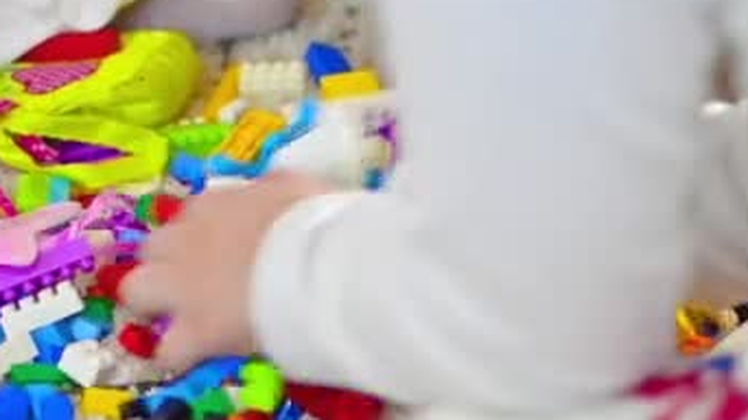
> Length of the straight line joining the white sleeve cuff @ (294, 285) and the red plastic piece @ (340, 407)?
0.160 m
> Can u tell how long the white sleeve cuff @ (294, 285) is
0.056 m
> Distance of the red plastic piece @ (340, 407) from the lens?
0.972 m
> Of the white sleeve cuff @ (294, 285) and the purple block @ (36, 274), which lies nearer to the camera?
the white sleeve cuff
